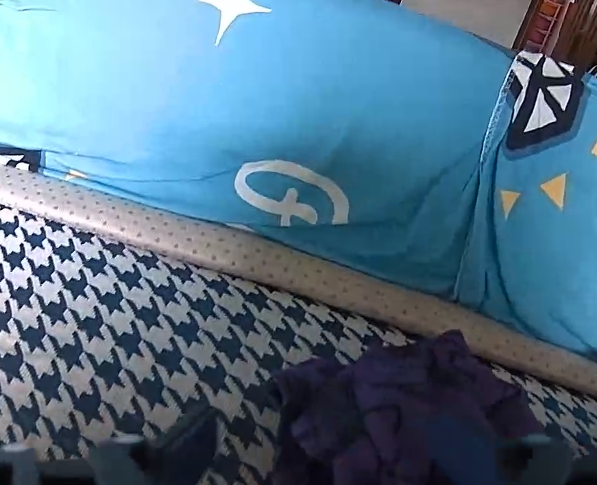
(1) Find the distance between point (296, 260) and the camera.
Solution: That's 32.3 centimetres.
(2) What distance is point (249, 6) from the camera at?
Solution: It's roughly 30.4 centimetres from the lens.
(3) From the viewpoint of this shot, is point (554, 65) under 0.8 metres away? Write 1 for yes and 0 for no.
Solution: 1
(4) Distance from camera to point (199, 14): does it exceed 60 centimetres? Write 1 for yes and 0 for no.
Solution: 0
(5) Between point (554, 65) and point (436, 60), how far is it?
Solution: Close to 8.9 centimetres.
